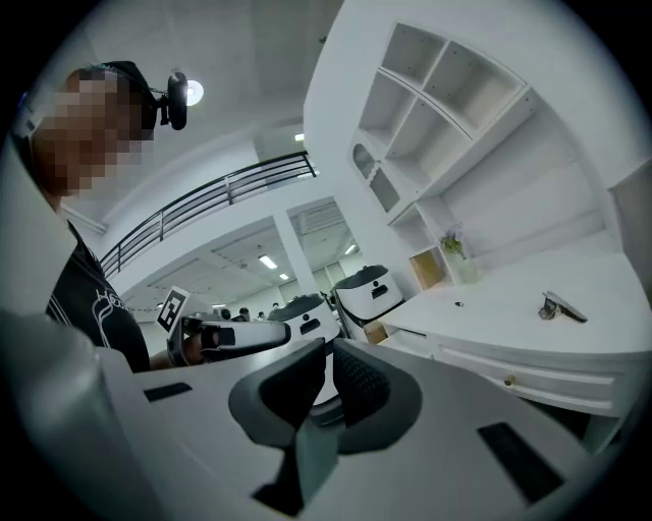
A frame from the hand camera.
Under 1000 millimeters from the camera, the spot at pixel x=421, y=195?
yes
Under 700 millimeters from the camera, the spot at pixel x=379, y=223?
no
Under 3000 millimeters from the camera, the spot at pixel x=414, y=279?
yes
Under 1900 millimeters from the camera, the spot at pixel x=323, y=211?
no
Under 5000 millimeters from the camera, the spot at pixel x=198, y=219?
yes
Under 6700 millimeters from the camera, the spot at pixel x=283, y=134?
yes
